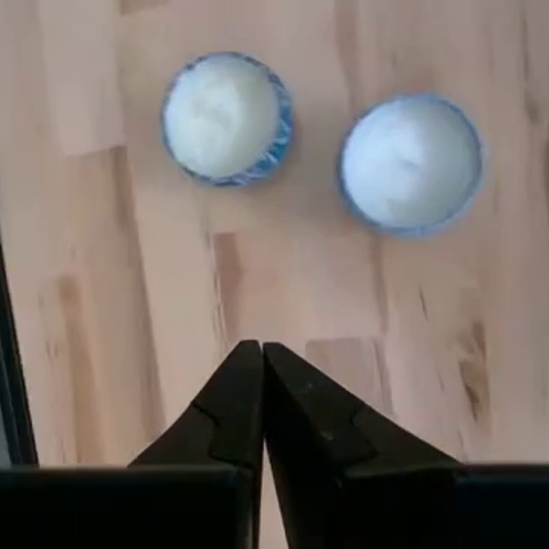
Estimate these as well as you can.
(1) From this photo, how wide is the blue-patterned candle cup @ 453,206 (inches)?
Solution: Best guess: 2.4 in.
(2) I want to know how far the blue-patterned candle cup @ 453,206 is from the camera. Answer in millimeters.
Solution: It's roughly 213 mm from the lens.
